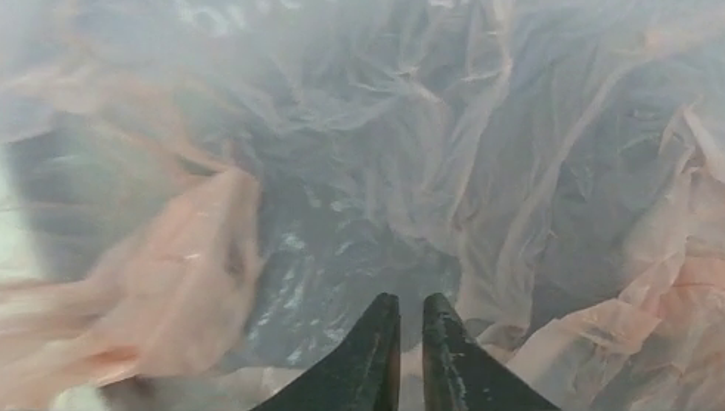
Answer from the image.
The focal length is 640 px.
the depth at the point at (x=448, y=365)?
3.8 inches.
How far is the point at (x=247, y=107) from me, looking through this camera?
7.4 inches.
Between the point at (x=541, y=296) and the point at (x=247, y=107), how far is it?
3.9 inches.
Give me the range from the camera to the point at (x=384, y=151).
7.1 inches.
Find the depth of the point at (x=541, y=296).
6.8 inches.
distance camera the point at (x=174, y=129)
7.4 inches.
